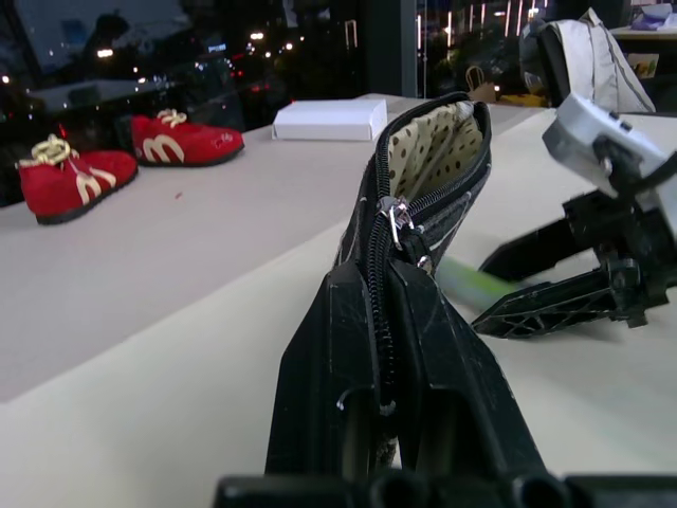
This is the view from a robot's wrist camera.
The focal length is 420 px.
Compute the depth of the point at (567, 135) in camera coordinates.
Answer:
The camera sees the point at (567, 135) at a depth of 20.8 centimetres.
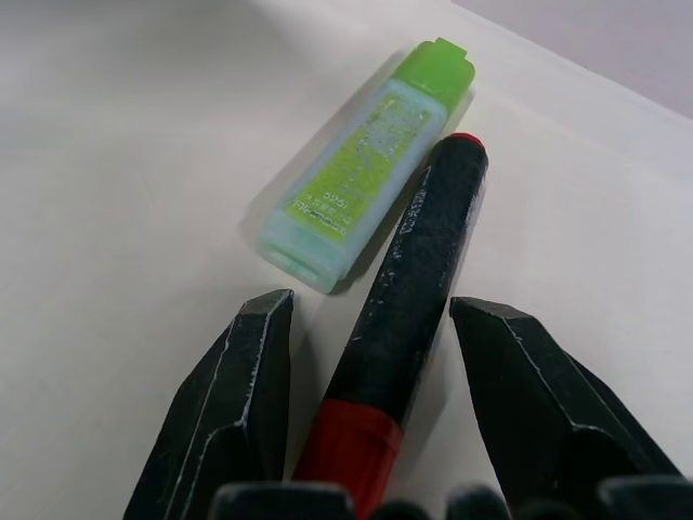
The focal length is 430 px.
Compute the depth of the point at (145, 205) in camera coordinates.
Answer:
The camera sees the point at (145, 205) at a depth of 11.5 centimetres.
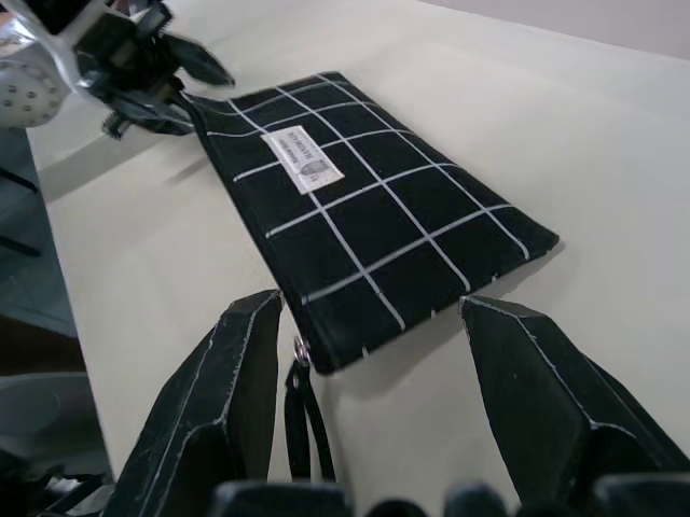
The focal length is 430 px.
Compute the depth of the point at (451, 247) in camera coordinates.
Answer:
The camera sees the point at (451, 247) at a depth of 19.2 centimetres.
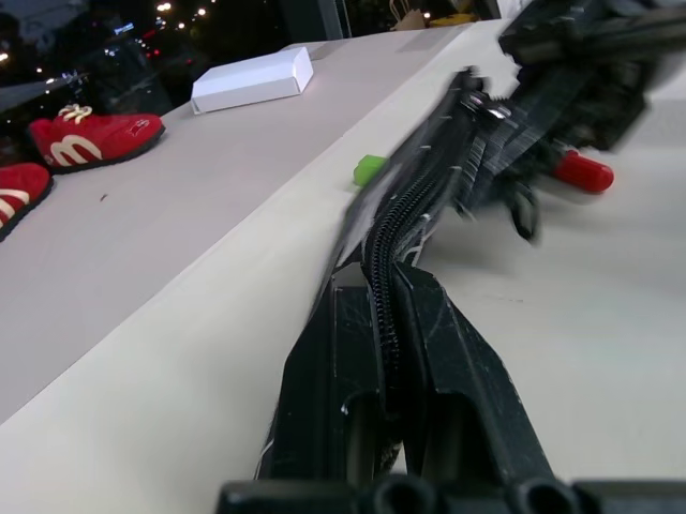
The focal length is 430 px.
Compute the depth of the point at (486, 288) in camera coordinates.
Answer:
The camera sees the point at (486, 288) at a depth of 21.7 centimetres.
